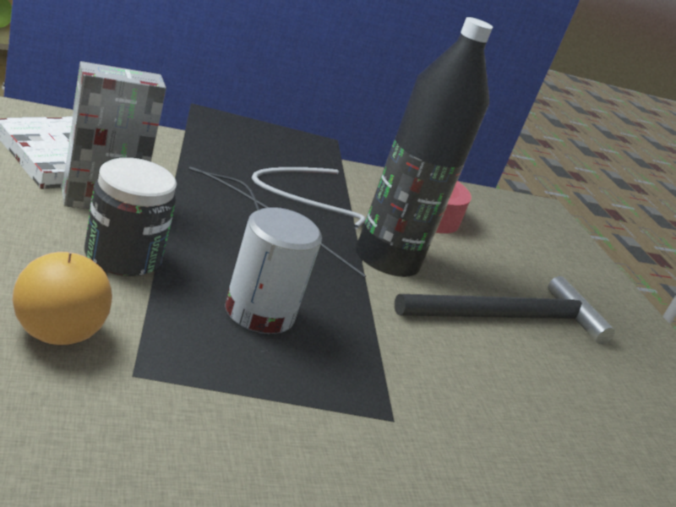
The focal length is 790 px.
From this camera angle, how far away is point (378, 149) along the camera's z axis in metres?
1.498

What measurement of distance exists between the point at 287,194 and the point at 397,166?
0.200m

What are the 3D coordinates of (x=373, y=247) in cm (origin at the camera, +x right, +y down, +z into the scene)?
(4.4, -0.8, 97.2)

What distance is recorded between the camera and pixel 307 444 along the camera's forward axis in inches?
26.99

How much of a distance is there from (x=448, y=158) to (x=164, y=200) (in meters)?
0.326

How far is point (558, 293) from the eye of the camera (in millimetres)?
1044

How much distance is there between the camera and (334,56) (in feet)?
4.519

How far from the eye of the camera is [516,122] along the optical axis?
1.532 metres

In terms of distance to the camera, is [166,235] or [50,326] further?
[166,235]

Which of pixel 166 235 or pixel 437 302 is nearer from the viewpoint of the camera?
pixel 166 235

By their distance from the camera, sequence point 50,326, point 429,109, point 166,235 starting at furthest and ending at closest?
point 429,109 > point 166,235 > point 50,326

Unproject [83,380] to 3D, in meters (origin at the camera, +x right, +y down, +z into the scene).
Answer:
(-0.216, 0.108, 0.670)

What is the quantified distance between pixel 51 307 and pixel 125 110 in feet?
0.916

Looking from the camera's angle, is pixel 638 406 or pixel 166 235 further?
pixel 638 406

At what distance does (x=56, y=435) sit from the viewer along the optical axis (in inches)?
24.07

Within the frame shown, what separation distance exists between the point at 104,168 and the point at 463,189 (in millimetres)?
561

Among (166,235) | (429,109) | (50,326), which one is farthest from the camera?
(429,109)

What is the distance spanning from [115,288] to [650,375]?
63.6cm

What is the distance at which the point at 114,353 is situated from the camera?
710 mm

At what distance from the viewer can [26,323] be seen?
2.175ft

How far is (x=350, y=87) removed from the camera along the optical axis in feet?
4.646

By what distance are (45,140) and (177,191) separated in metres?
0.168

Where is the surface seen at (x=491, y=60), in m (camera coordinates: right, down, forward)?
(0.281, -0.353, 1.448)
